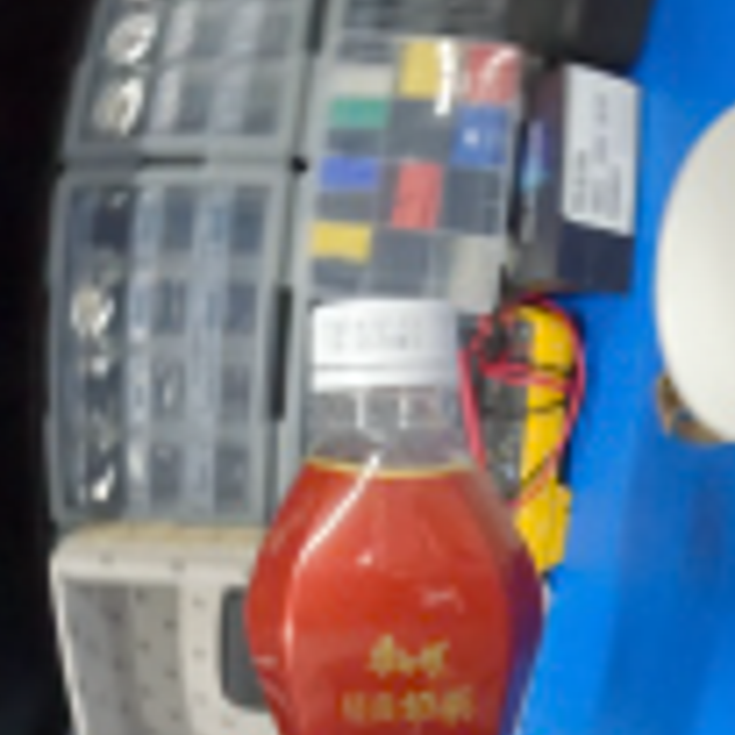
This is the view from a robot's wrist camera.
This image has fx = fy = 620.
- how far is it the spot at pixel column 132, row 360 to the spot at pixel column 203, row 124
Measure in millimetres. A rough figure will do. Spell it out.
- one hundred eighty-four millimetres
- how far away is the spot at pixel column 617, row 110 from the camera in this shot
Measure in millimetres. A rough figure will do. Spell it out.
- three hundred thirty-three millimetres
- Estimate depth: the spot at pixel column 132, row 360. Measure in millimetres. A rough figure will do. Spell it out.
- four hundred forty-six millimetres
